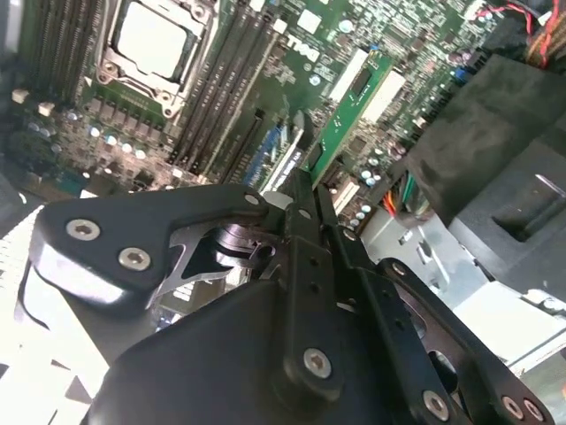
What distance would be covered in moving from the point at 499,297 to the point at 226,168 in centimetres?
22.5

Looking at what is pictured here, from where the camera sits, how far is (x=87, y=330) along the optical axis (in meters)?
0.068

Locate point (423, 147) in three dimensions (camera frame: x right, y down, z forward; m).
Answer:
(0.108, -0.047, 0.265)

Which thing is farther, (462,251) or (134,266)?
(462,251)

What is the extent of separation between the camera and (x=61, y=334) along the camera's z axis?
7.4 centimetres

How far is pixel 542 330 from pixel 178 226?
23.4 cm

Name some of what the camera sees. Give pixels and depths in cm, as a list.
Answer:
- ram [348,107]: 16.0 cm

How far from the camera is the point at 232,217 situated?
0.108 meters

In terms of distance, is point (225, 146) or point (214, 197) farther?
point (225, 146)

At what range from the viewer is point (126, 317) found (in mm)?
73

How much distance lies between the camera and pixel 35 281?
0.073 metres

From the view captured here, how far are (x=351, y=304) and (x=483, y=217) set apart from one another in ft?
0.445

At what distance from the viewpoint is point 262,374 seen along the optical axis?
0.218ft

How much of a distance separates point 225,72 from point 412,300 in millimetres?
228

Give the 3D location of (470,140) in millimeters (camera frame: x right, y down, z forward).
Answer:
(121, -44, 223)

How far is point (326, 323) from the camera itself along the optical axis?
0.076m

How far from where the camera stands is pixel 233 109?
0.290 metres

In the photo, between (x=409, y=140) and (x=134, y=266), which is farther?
(x=409, y=140)
